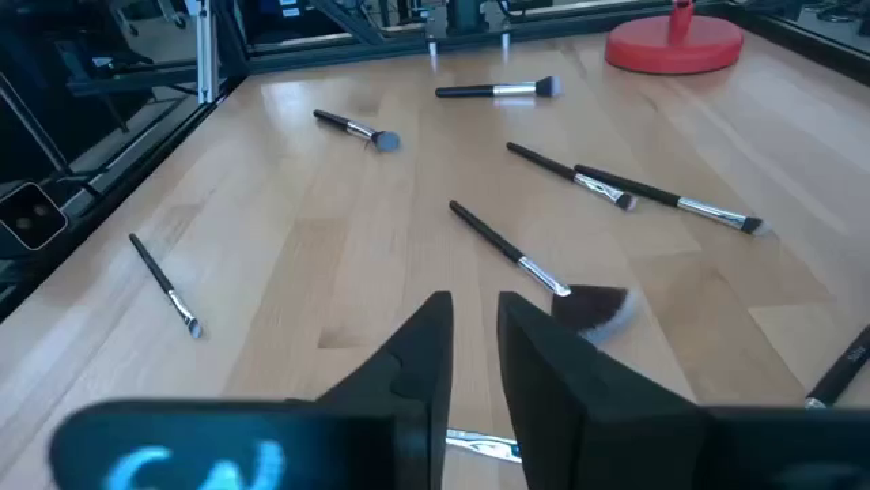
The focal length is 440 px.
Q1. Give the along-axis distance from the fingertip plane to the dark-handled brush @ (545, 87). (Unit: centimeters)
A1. I'd say 39.3 cm.

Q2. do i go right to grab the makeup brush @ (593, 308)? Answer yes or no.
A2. yes

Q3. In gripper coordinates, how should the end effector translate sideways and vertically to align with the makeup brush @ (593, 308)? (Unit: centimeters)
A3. In the end effector's frame, pointing the fingers straight at the makeup brush @ (593, 308) calls for a shift of 7.1 cm to the right and 5.5 cm down.

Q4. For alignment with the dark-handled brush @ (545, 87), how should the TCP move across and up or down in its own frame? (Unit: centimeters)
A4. It's 10.5 cm to the right and 4.8 cm up.

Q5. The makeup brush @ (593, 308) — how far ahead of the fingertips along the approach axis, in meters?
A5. Roughly 0.106 m.

